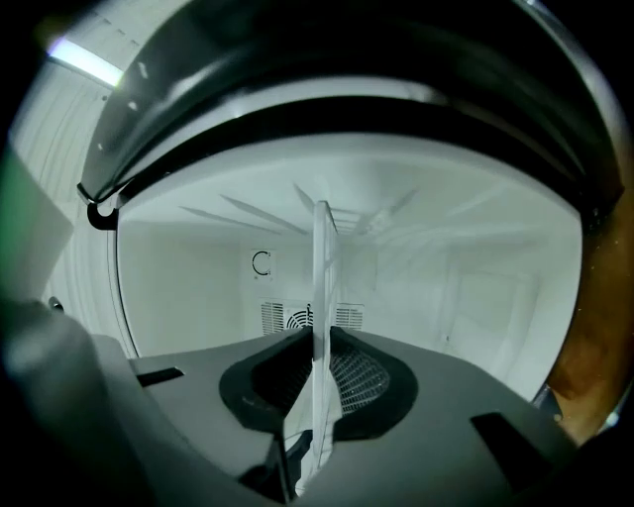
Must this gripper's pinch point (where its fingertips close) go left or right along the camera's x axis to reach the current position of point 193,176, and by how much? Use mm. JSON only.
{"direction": "left", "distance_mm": 55}

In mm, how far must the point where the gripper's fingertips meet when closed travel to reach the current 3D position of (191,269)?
186

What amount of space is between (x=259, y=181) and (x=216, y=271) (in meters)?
0.212

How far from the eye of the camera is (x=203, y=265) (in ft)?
0.630

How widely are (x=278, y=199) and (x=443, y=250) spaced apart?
0.280 meters

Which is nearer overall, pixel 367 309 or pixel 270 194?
pixel 270 194

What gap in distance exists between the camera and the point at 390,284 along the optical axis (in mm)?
248

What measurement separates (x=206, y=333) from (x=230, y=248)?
155mm

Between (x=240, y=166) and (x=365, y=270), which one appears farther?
(x=365, y=270)

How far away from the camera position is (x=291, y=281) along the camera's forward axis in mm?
274

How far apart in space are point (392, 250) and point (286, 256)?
0.191m

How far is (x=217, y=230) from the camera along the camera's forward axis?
14.8 cm

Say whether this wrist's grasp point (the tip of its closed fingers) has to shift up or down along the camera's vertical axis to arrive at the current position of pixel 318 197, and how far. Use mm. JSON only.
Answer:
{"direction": "up", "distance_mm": 88}

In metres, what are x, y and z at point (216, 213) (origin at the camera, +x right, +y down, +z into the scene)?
(-0.086, -0.033, 0.108)

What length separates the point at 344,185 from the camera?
77mm

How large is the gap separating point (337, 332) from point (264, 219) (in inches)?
4.35

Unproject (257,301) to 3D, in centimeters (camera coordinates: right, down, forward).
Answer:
(-12.8, 10.1, 28.8)

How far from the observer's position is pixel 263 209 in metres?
0.109

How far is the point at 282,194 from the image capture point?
0.088m

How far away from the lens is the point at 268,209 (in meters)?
0.109

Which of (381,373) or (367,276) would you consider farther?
(367,276)

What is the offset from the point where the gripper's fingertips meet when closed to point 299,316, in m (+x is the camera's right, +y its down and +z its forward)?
(-0.031, 0.070, 0.168)

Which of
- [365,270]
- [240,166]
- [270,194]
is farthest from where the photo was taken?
[365,270]

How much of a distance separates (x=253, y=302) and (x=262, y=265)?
83mm

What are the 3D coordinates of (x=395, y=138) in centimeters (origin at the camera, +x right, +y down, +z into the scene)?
(2.7, -4.0, 4.1)

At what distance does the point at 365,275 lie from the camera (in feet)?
0.838

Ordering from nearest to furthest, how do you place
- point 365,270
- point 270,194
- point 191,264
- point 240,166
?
point 240,166
point 270,194
point 191,264
point 365,270
